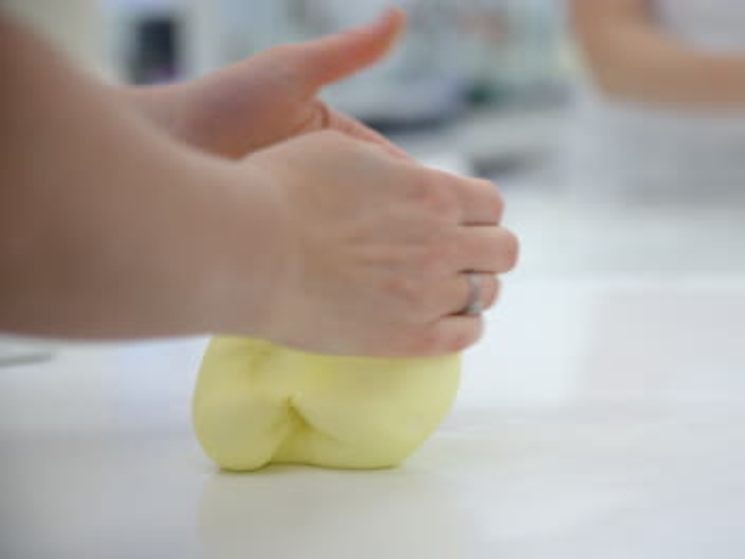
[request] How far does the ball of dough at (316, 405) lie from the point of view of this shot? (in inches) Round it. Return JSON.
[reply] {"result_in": 26}
